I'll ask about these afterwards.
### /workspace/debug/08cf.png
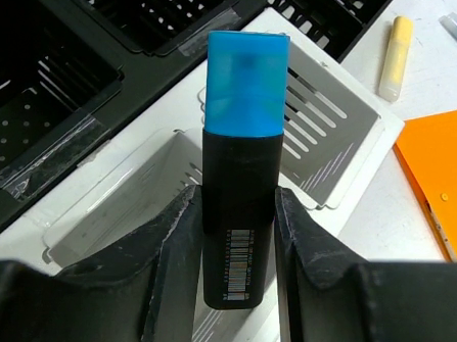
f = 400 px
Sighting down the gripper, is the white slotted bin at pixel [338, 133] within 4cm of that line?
No.
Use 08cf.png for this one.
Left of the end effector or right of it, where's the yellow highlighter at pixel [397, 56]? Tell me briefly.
Right for the yellow highlighter at pixel [397, 56].
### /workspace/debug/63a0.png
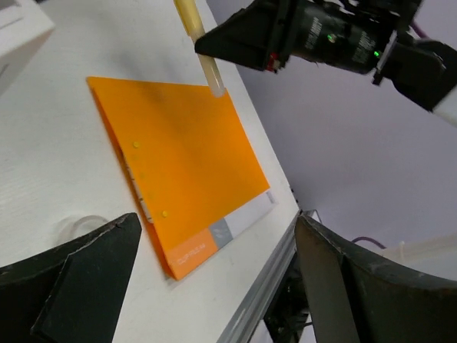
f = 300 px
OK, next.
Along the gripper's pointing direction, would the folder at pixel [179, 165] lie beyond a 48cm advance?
No.
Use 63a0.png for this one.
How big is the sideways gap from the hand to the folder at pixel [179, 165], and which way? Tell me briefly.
Around 6.0cm to the left.
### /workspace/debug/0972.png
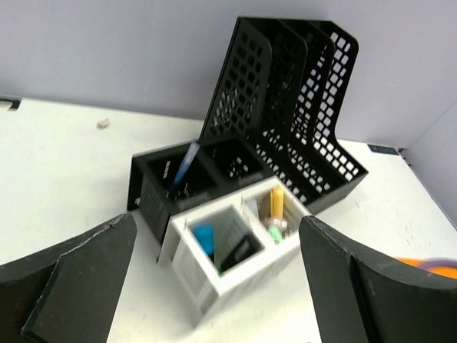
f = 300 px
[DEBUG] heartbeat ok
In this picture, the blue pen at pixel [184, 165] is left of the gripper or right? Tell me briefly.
From what I can see, left.
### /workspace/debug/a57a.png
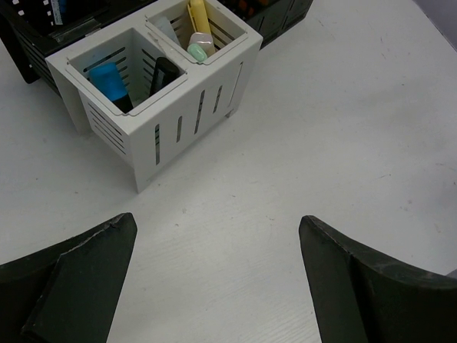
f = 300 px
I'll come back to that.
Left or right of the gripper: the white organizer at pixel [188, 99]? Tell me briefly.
Left, no doubt.
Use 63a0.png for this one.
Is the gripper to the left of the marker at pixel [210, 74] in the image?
No.
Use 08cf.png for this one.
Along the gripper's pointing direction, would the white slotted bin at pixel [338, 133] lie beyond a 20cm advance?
No.
